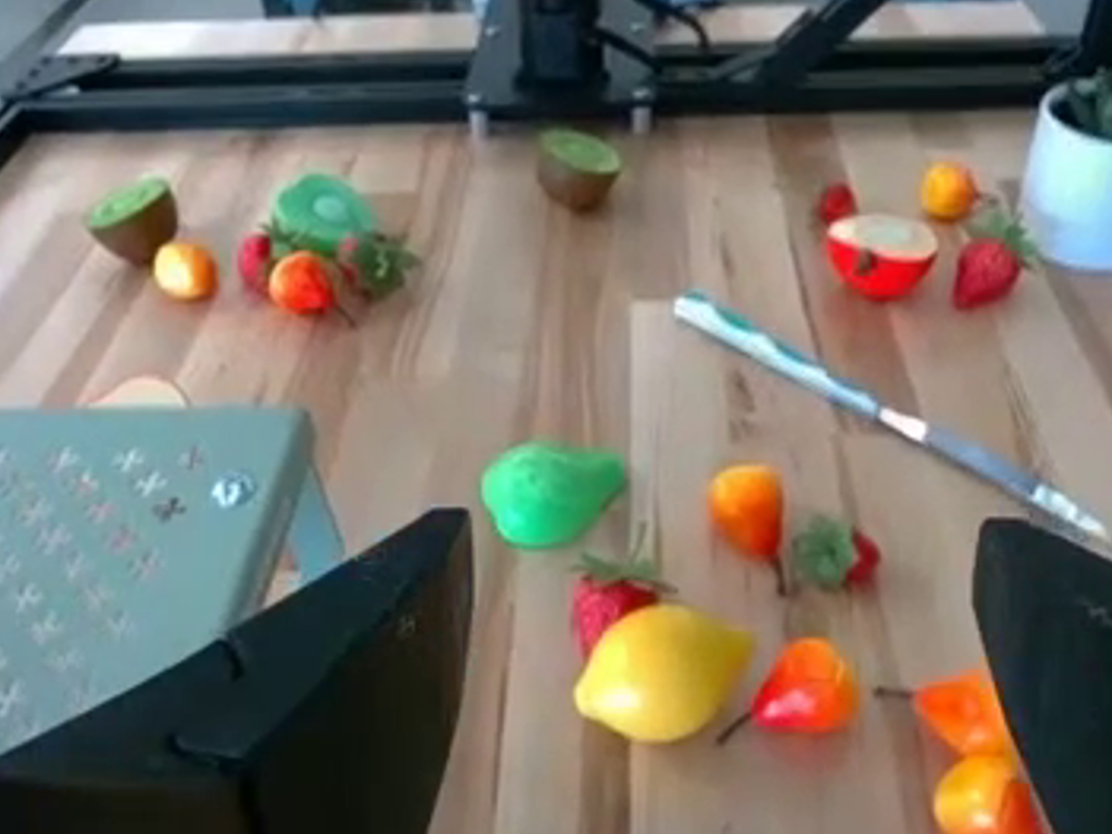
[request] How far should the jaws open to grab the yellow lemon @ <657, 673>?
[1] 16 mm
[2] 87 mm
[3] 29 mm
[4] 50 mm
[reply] [4] 50 mm
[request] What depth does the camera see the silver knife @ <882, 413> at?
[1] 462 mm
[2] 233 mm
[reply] [1] 462 mm
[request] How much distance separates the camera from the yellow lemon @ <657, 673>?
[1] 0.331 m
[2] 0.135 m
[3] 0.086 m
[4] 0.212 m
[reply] [1] 0.331 m
